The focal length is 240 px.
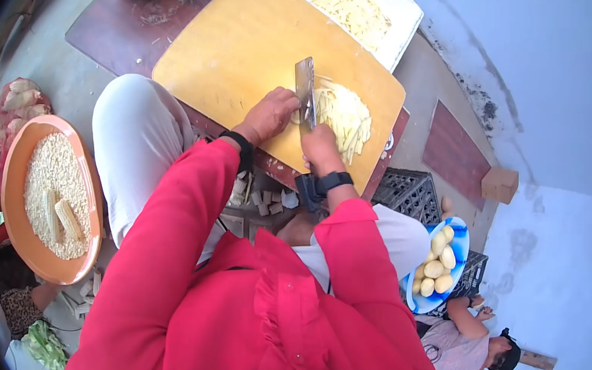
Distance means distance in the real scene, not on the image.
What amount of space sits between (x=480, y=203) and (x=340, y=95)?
1549mm

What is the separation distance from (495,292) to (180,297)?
228.7 centimetres

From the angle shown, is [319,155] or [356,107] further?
[356,107]

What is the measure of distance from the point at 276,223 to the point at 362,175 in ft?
1.200

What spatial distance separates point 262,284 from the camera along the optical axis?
246mm

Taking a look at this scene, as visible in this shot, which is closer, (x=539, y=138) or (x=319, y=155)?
(x=319, y=155)

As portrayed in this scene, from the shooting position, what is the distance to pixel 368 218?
358mm

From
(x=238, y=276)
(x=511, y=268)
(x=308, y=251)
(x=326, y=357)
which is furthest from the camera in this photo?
(x=511, y=268)

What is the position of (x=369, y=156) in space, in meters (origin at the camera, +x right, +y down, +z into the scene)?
(0.197, -0.077, 0.609)

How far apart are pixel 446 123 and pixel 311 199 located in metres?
1.128

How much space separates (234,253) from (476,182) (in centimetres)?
170.9

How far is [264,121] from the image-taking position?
439 millimetres

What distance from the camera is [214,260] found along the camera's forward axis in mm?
346

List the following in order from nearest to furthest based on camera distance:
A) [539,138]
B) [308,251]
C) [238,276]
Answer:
[238,276], [308,251], [539,138]

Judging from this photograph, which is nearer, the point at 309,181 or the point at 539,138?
the point at 309,181

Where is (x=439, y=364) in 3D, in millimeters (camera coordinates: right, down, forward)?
(597, 789, 645)

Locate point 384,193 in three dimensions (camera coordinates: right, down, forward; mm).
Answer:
(318, 30, 800)

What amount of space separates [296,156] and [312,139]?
0.120 m

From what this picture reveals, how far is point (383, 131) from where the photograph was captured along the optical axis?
2.035 ft

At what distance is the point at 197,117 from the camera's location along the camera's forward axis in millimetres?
450

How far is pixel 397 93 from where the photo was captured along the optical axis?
2.033 ft

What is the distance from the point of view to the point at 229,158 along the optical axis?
0.357 m

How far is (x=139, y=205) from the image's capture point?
267 mm
